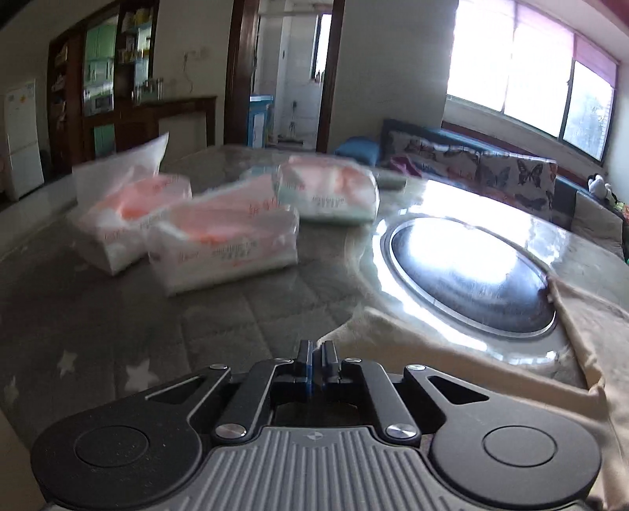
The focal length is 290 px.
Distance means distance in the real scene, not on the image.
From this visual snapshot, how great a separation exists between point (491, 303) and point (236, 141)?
2.391m

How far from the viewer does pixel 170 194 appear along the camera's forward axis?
25.1 centimetres

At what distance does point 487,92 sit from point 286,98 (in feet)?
9.112

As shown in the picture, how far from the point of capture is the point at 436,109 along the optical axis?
1603 millimetres

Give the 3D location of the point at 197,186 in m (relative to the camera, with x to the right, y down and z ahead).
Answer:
(-0.186, -0.141, 0.416)

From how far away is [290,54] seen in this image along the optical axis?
3.230m

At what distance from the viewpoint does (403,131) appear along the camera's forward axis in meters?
1.642

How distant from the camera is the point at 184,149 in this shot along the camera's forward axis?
2116mm

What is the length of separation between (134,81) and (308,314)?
3344 millimetres

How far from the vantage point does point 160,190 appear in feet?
0.810

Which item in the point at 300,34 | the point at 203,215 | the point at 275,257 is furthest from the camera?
the point at 300,34

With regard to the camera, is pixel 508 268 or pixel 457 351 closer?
pixel 457 351

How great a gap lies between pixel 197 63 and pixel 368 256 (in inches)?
94.66

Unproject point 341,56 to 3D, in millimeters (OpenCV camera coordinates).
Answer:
(176, -1473, 1542)

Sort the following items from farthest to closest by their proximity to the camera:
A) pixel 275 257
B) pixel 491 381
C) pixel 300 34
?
pixel 300 34, pixel 275 257, pixel 491 381

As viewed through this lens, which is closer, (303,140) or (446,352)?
(446,352)

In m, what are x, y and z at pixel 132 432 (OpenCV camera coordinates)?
(-0.044, 0.037, 0.052)

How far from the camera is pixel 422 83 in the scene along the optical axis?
152.7 cm

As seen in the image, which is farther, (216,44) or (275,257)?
(216,44)

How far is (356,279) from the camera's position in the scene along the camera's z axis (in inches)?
10.37

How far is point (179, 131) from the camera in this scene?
2.009m

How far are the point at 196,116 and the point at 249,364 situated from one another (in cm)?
237.9

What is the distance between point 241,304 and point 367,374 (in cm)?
14.9
